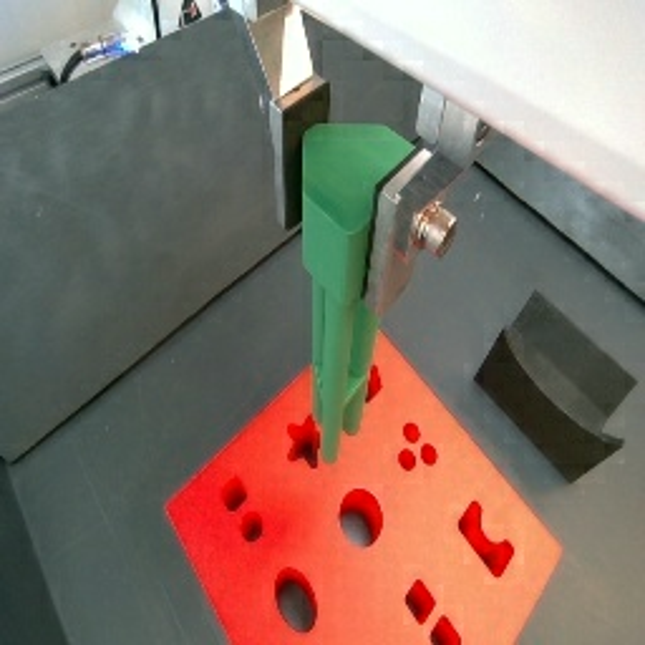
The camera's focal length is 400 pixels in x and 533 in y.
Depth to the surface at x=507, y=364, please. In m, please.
0.386

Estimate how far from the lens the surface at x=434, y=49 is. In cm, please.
7.5

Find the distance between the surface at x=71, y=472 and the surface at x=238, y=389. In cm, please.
16.5

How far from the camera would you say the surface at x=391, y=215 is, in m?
0.111

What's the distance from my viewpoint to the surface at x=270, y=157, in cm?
46.6

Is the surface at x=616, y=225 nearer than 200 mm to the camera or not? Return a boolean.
false

